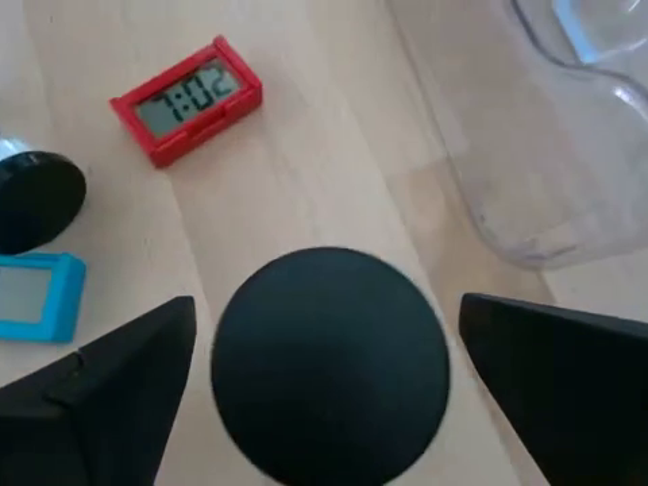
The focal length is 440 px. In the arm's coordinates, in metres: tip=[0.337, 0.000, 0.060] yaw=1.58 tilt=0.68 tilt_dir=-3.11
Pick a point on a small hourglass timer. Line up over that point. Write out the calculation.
Small hourglass timer: pixel (19, 188)
Going straight down, the gripper lands at: (335, 315)
Offset right in the picture ≈ -0.113 m
Offset up in the picture ≈ 0.052 m
Picture right, in the arm's axes = (cos(yaw), sin(yaw)) = (cos(1.58), sin(1.58)) = (-0.009, 1.000)
Picture up, in the arm's axes = (-sin(yaw), cos(yaw)) = (-1.000, -0.009)
Move = offset right × picture right + offset up × picture up = -0.113 × (-0.009, 1.000) + 0.052 × (-1.000, -0.009) = (-0.051, -0.113) m
Goal = tip + move = (0.337, 0.000) + (-0.051, -0.113) = (0.286, -0.113) m
Length of the move = √((-0.051)² + (-0.113)²) = 0.124 m
Lined up already (within 0.02 m)? 0.124 ≥ 0.02, so no
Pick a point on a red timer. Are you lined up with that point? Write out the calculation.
Red timer: pixel (203, 95)
Going straight down, the gripper lands at: (335, 315)
Offset right in the picture ≈ -0.053 m
Offset up in the picture ≈ 0.110 m
Picture right, in the arm's axes = (cos(yaw), sin(yaw)) = (cos(1.58), sin(1.58)) = (-0.009, 1.000)
Picture up, in the arm's axes = (-sin(yaw), cos(yaw)) = (-1.000, -0.009)
Move = offset right × picture right + offset up × picture up = -0.053 × (-0.009, 1.000) + 0.110 × (-1.000, -0.009) = (-0.110, -0.054) m
Goal = tip + move = (0.337, 0.000) + (-0.110, -0.054) = (0.227, -0.054) m
Length of the move = √((-0.110)² + (-0.054)²) = 0.123 m
Lined up (within 0.02 m)? 0.123 ≥ 0.02, so no
